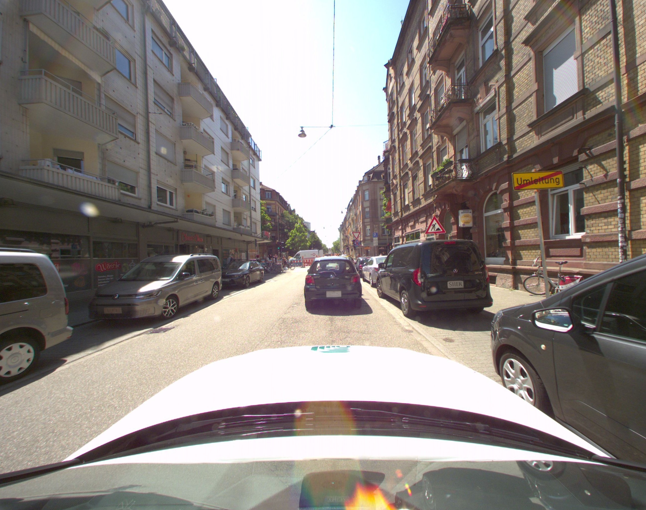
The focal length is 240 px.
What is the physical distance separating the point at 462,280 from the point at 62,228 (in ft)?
43.8

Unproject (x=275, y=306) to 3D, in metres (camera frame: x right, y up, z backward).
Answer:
(-1.49, -1.59, -7.68)

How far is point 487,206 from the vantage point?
10.9m

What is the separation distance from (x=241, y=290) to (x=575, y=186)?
1290cm

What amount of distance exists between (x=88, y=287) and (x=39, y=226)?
21.8 feet

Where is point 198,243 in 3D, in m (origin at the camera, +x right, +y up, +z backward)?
(-9.14, 0.81, -17.94)

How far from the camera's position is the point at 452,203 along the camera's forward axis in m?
12.6

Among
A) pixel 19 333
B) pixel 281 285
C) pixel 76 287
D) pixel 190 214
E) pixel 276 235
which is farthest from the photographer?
pixel 276 235

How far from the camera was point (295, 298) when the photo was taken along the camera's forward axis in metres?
9.13

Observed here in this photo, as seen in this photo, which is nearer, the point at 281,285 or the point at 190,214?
the point at 281,285

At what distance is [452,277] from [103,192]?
1208 centimetres

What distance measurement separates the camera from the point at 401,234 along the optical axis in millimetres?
22195

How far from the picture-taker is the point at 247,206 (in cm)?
2519

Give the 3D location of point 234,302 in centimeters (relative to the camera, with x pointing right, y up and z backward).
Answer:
(-328, -173, -905)

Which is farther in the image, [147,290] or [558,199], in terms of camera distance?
[558,199]

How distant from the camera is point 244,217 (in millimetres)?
26848

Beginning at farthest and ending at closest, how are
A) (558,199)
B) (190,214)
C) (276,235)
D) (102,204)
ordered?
(276,235)
(190,214)
(102,204)
(558,199)

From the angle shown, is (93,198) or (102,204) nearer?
(93,198)

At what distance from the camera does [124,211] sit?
10079mm

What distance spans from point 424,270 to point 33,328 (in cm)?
695

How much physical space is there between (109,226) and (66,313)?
893 centimetres

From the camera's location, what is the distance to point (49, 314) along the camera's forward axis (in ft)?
12.7

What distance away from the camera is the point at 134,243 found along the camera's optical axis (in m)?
12.3
